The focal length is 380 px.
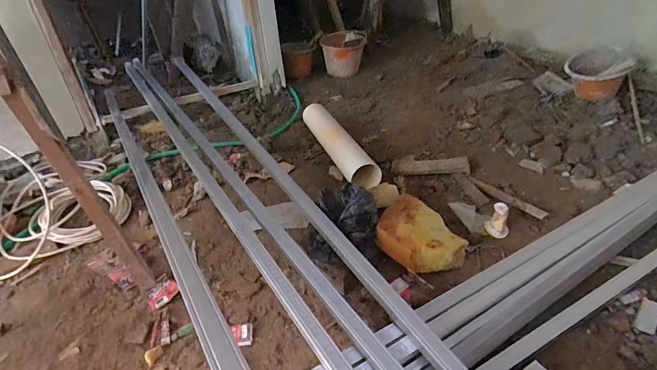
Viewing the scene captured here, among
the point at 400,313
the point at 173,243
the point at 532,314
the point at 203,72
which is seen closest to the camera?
the point at 173,243

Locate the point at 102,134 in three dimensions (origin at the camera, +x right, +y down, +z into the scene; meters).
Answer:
(-0.997, -0.223, 1.694)

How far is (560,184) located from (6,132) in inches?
77.38

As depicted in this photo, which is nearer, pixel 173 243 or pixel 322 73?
pixel 173 243

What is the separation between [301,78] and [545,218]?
5.092 ft

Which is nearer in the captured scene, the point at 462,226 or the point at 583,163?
the point at 462,226

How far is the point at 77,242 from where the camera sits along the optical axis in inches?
50.96

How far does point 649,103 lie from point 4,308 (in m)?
2.54

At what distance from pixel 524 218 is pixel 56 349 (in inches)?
51.66

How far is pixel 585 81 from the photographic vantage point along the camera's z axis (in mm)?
1641

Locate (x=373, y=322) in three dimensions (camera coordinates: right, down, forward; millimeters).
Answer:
(108, 334, 928)

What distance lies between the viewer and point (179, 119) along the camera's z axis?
1550 millimetres

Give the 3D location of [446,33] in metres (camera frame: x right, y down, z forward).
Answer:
(0.685, -0.877, 2.229)

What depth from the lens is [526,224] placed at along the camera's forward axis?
1.15 m

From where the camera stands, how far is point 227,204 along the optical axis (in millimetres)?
1101

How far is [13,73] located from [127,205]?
0.68 metres

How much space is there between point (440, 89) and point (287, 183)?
1187mm

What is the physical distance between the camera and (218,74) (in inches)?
99.83

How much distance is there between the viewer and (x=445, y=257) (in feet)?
3.21

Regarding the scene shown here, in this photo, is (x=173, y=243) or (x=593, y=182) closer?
(x=173, y=243)

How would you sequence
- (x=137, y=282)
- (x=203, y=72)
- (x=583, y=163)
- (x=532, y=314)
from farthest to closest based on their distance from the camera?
(x=203, y=72)
(x=583, y=163)
(x=137, y=282)
(x=532, y=314)

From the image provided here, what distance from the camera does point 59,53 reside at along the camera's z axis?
1496 mm

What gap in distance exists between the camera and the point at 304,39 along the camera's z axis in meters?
2.16
